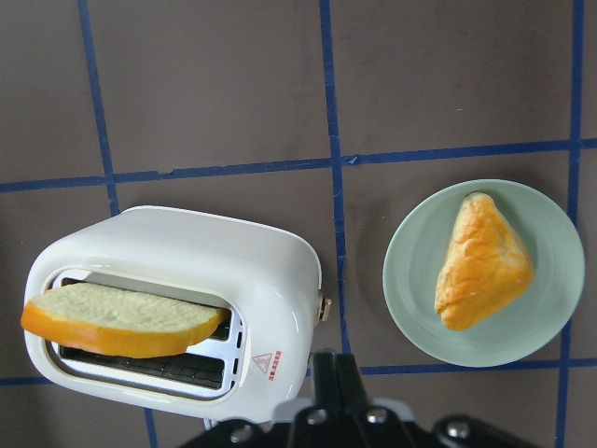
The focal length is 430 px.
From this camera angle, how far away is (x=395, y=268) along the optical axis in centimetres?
45.2

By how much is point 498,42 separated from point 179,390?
0.42 meters

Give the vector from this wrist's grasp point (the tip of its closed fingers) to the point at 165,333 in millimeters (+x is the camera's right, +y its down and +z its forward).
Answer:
(-91, 5, 91)

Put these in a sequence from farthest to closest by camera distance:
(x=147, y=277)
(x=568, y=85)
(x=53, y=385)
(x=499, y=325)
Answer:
(x=53, y=385) → (x=499, y=325) → (x=568, y=85) → (x=147, y=277)

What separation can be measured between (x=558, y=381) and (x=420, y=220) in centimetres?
24.8

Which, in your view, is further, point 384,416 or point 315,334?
point 315,334

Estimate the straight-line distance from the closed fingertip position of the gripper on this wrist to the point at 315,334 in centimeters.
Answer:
33.7

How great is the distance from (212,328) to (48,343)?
0.465 ft

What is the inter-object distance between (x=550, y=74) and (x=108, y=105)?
44.7cm

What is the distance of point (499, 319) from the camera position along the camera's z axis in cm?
46.3

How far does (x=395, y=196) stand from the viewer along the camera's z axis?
1.482ft

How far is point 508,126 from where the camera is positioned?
43.0 cm

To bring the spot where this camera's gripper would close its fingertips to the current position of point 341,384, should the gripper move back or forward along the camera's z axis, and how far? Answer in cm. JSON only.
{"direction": "back", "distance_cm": 2.8}

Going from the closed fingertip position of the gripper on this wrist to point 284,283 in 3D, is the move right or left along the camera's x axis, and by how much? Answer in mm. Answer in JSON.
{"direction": "left", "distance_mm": 25}

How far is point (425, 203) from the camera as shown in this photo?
43.5cm

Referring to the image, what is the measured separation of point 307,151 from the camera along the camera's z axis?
17.65 inches

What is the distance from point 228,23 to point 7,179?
299mm

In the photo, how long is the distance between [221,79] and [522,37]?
0.30 m

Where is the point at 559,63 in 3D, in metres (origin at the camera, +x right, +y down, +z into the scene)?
(0.247, -0.153, 0.415)

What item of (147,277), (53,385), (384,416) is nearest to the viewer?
(384,416)

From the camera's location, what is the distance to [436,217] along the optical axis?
444 millimetres

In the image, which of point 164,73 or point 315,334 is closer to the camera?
point 164,73

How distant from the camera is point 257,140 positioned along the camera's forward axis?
1.474ft

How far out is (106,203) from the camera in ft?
1.56

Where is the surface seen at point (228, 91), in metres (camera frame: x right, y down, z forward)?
(-0.078, -0.133, 0.441)

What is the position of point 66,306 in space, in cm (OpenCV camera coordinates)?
(-14.0, 5.0, 25.3)

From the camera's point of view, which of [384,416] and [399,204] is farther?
[399,204]
